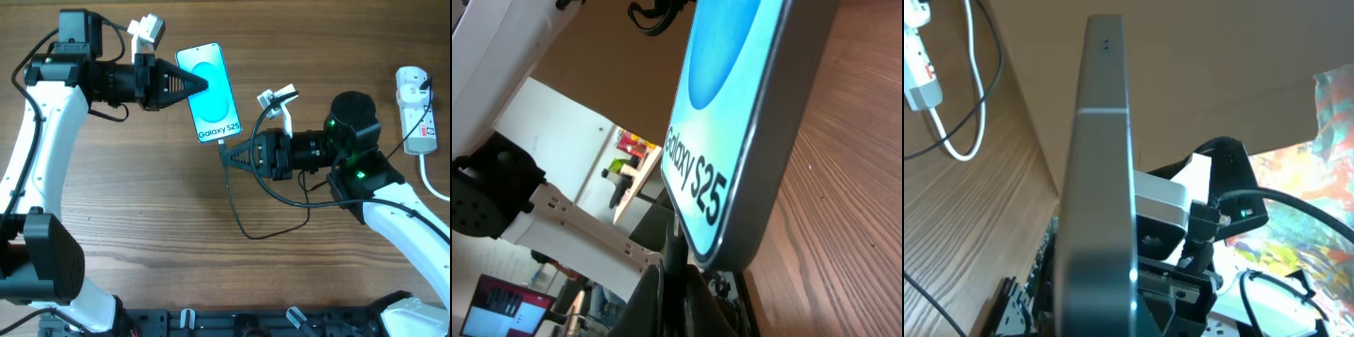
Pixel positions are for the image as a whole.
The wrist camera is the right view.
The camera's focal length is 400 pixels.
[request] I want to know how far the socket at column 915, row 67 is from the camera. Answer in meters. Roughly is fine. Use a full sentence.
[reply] From the lens, the socket at column 915, row 67 is about 0.51 meters away.
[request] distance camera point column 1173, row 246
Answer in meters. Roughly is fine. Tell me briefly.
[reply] The depth of point column 1173, row 246 is 0.19 meters.
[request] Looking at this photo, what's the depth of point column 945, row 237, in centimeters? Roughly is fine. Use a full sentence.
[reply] Point column 945, row 237 appears at a camera distance of 54 centimeters.
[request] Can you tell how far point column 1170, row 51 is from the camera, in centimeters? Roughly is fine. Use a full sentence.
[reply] Seen from the camera, point column 1170, row 51 lies at a depth of 87 centimeters.
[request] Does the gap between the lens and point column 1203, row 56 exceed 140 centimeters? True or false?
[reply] False.
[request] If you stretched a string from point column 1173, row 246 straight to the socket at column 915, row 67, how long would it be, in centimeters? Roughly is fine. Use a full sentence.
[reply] The estimated distance from the socket at column 915, row 67 to point column 1173, row 246 is 47 centimeters.
